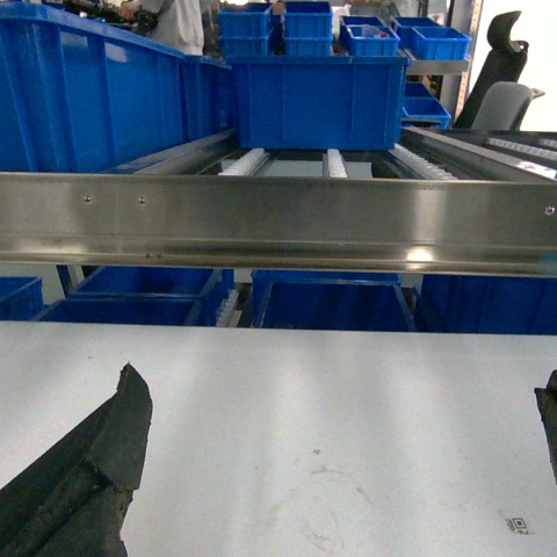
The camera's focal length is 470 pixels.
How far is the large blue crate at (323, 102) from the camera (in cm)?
89.4
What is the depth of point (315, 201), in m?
0.48
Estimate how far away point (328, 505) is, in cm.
35.9
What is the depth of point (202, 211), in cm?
48.9
